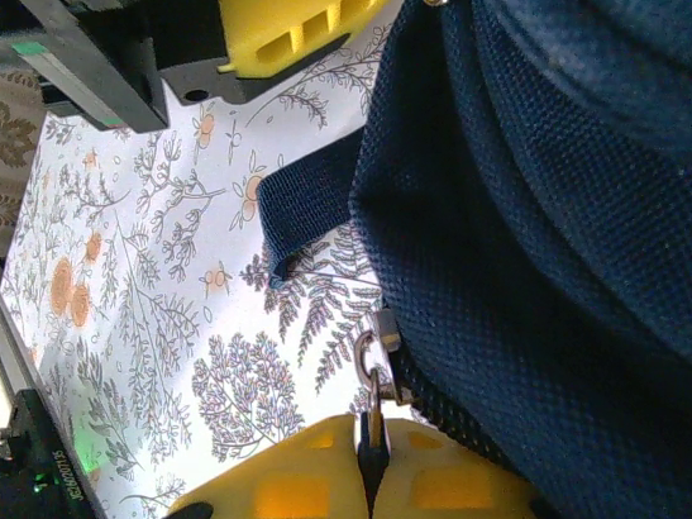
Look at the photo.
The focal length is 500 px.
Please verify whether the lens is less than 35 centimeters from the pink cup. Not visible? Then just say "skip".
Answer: skip
The point at (36, 480) vs the point at (227, 432): how much deeper into the scene is the first?
Answer: The point at (36, 480) is 9.0 centimeters farther back.
From this vantage point, how far off is the loose navy strap? Not visible? Then just say "skip".
Answer: I'd estimate 15.5 centimeters.
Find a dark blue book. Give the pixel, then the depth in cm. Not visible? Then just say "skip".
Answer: skip
